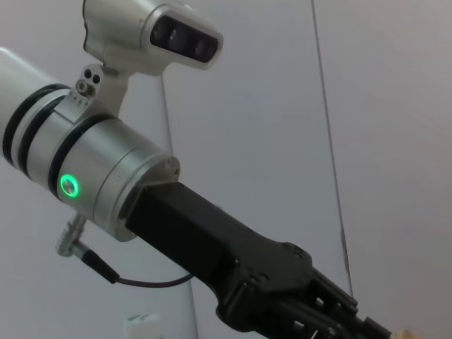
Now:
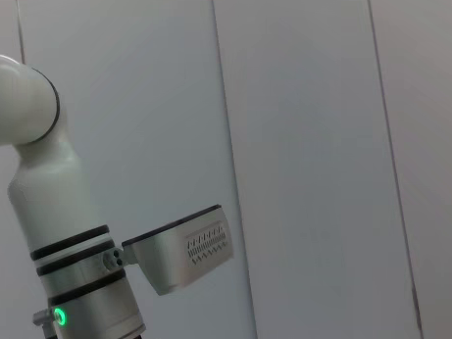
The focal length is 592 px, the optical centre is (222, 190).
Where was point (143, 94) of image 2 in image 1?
[65, 29]
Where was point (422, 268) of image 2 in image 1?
[350, 211]
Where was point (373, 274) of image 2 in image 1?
[303, 218]
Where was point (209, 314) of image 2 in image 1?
[140, 261]
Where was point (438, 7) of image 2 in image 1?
out of view
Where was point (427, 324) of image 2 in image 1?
[355, 267]
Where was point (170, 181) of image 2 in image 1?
hidden
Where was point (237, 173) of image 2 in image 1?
[169, 117]
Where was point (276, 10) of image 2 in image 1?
out of view
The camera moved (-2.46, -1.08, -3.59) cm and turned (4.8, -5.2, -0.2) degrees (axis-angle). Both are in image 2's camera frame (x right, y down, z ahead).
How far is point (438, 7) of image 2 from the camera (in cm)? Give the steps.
In image 1: out of view, so can't triangulate
Estimated depth ≈ 65.3 cm
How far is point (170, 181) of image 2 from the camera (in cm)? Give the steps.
In image 1: hidden, so can't triangulate
Estimated depth ≈ 102.5 cm
